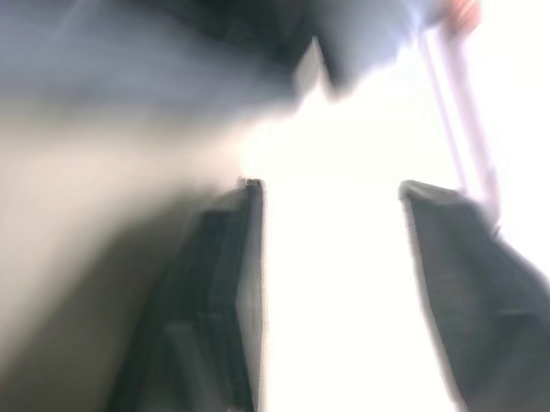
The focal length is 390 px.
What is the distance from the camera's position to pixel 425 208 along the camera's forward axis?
82 mm

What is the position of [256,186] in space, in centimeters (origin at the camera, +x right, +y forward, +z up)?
(-0.4, 8.4, 0.4)

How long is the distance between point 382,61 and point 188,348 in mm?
91

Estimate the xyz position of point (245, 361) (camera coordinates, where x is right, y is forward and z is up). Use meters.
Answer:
(-0.005, 0.064, -0.024)

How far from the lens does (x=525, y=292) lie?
0.060 m

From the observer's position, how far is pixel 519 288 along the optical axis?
6.0 cm

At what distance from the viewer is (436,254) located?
0.077 metres

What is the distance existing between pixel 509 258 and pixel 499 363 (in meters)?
0.017

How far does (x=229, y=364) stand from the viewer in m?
0.063

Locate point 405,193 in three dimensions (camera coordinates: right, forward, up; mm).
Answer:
(30, 89, 3)

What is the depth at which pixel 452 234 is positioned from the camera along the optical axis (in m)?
0.073

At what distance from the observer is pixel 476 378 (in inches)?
2.61

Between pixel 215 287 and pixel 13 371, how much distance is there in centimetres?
3.8

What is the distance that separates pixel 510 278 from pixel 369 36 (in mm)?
71

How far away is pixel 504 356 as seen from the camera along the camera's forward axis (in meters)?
0.062

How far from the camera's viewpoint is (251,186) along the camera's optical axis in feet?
0.272
